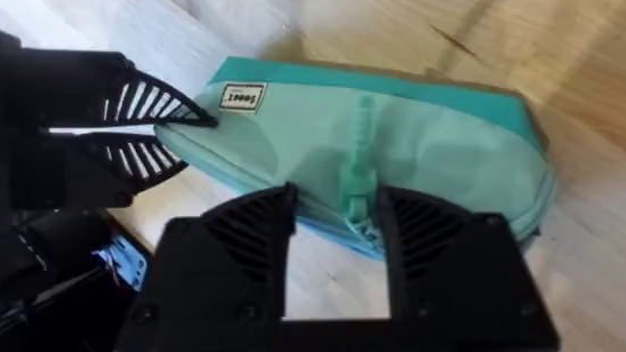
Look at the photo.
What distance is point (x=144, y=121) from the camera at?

about 9.9 inches

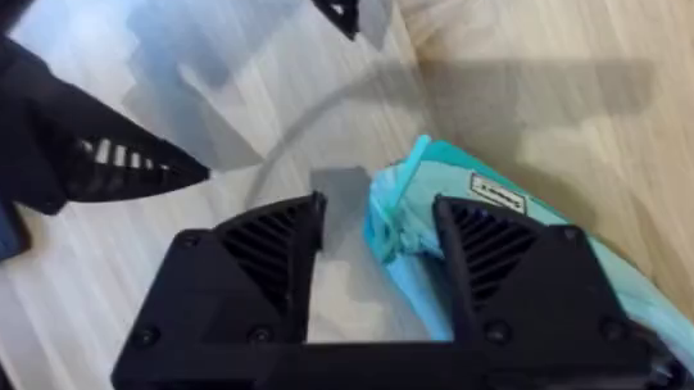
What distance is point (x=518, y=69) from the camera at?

about 10.2 inches

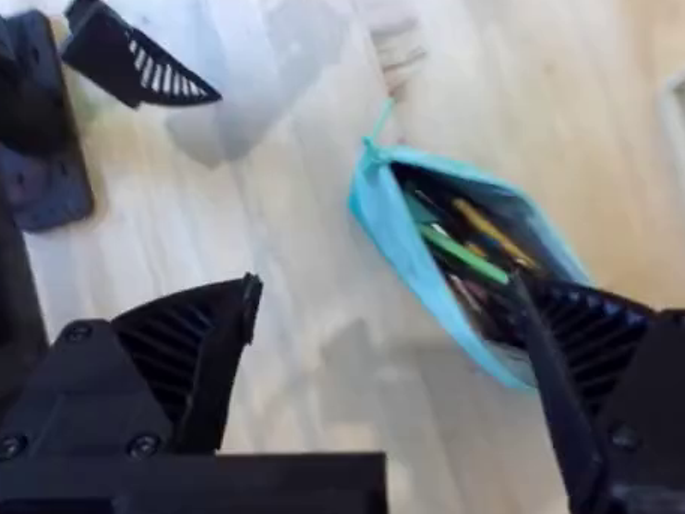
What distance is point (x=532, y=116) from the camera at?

about 18.9 inches

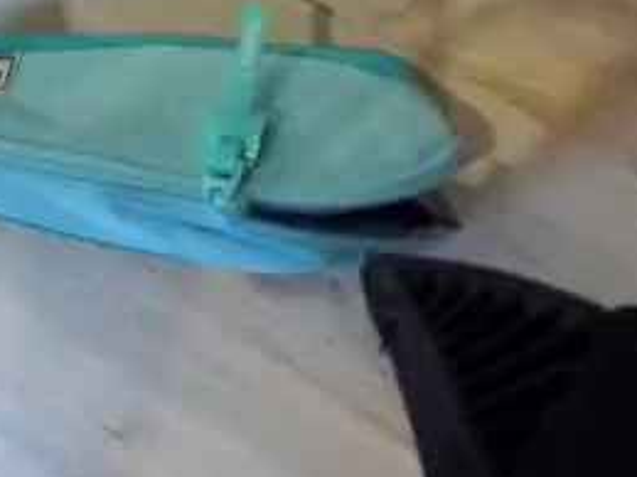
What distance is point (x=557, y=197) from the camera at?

about 13.8 inches

